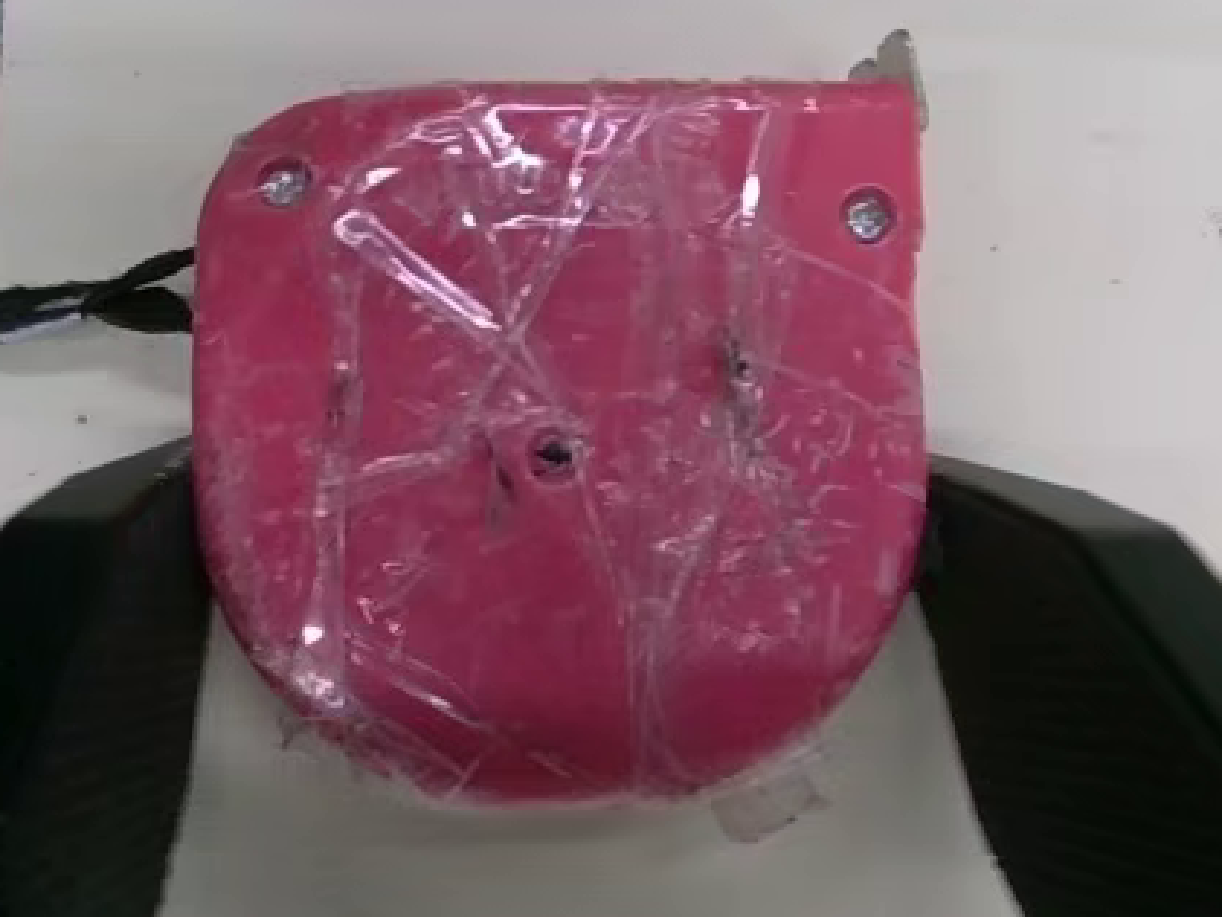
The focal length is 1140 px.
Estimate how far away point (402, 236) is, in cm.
8.5
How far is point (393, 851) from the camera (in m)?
0.093
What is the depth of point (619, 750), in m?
0.082
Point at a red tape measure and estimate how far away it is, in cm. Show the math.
Location: (555, 422)
Endpoints: (196, 467), (927, 454)
Size in pixels = √((927 - 196)² + (467 - 454)²) = 731 px
True size ≈ 5.5 cm
Depth = focal length · true size / size in pixels = 1140 · 5.5 / 731 = 8.6 cm
